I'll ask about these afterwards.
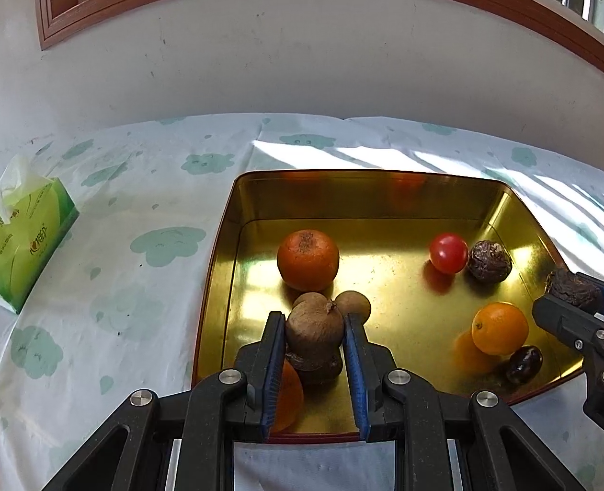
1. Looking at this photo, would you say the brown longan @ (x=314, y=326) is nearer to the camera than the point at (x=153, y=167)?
Yes
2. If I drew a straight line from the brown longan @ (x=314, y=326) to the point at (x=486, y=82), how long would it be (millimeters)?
592
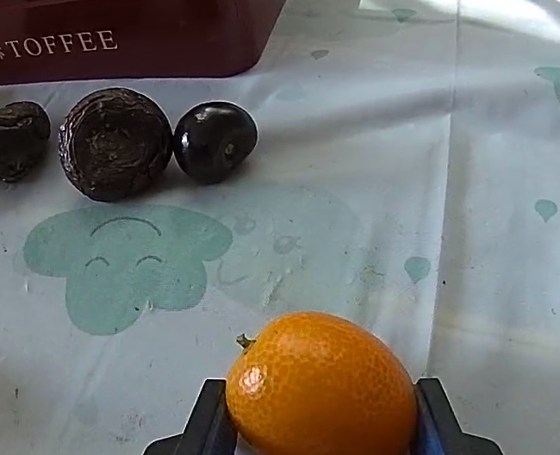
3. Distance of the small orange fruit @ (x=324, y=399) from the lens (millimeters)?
97
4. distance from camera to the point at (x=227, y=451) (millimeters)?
101
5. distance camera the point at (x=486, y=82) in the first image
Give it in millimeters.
428
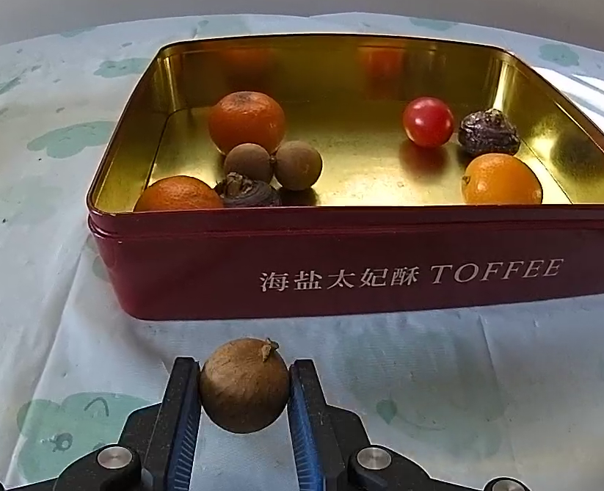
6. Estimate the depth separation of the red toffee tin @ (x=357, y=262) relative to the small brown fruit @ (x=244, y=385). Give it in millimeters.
48
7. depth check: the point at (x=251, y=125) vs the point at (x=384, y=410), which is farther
point at (x=251, y=125)
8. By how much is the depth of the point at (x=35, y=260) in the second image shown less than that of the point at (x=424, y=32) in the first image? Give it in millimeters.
222
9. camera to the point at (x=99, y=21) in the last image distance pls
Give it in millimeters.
569
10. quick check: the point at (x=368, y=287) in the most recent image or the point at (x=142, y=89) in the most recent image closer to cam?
point at (x=368, y=287) in the most recent image
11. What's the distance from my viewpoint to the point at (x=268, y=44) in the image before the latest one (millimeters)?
223
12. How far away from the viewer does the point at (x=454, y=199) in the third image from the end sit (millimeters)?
234
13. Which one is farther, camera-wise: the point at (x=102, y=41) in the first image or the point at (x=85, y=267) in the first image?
point at (x=102, y=41) in the first image
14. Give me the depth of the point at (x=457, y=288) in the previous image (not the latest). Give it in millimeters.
141
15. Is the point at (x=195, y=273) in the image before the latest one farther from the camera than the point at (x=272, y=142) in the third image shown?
No
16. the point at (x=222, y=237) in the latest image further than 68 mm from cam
Yes
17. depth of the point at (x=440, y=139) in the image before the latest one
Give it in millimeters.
176
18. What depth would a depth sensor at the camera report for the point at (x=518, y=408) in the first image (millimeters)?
130
